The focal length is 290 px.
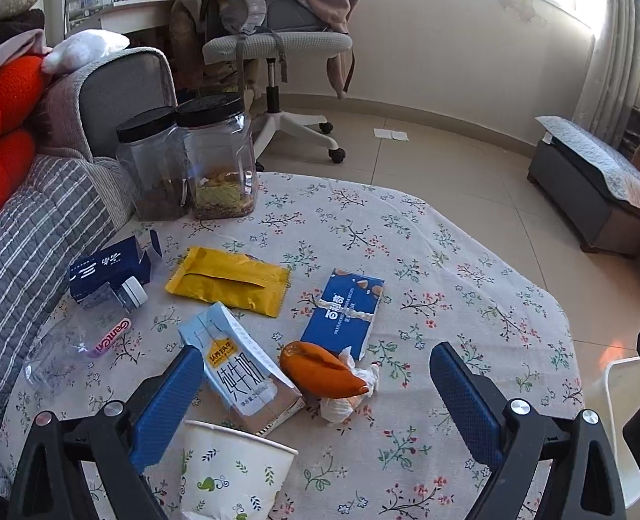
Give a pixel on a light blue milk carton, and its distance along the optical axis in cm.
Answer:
(243,366), 21.1 cm

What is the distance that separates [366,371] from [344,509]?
4.71 inches

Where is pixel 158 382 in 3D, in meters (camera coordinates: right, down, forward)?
(-0.052, 0.039, 0.076)

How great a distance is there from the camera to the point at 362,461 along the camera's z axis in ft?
0.613

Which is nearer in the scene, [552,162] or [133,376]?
[133,376]

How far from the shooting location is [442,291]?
0.314m

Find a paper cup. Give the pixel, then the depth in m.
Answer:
[229,483], 0.132 m

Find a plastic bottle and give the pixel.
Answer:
(66, 357)

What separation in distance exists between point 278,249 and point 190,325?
0.149 metres

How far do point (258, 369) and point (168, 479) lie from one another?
0.434 feet

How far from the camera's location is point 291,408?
0.193 m

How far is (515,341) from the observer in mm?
252

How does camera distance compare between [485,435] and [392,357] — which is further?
[392,357]

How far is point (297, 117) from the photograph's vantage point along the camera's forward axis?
1.128 metres

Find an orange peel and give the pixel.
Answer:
[323,376]

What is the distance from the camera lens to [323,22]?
723 mm

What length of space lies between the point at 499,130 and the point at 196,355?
6.278 feet

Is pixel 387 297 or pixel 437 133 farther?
pixel 437 133

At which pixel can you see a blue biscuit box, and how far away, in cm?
[346,315], 26.5 cm

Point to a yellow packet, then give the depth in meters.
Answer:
[229,282], 0.298 meters

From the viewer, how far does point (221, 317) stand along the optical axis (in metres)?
0.241

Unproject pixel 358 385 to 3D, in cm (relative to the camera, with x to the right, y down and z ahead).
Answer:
(2.7, 8.7, 18.6)

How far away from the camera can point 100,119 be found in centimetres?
30.2
